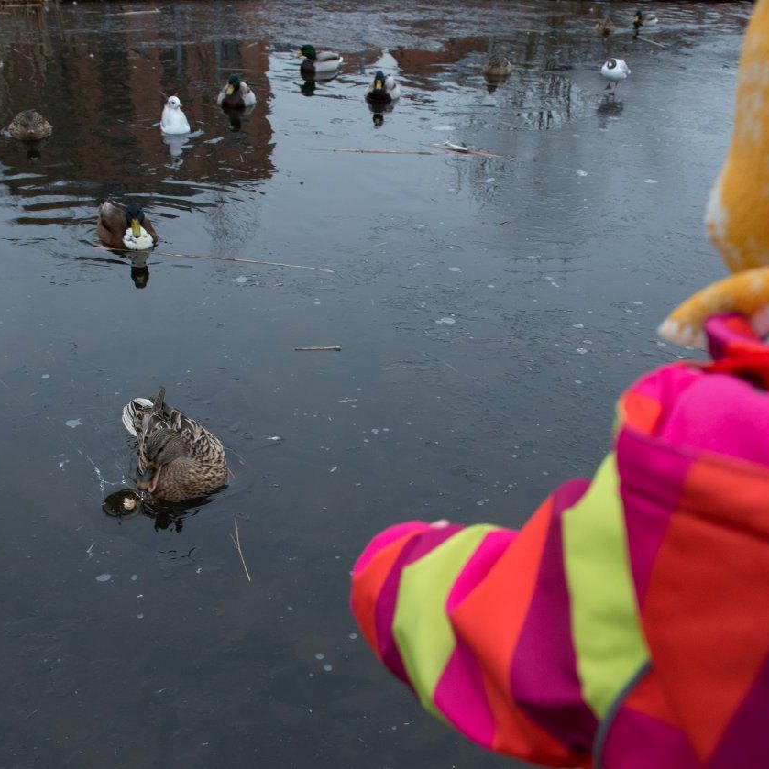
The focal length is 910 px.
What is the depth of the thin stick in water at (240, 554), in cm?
415.2
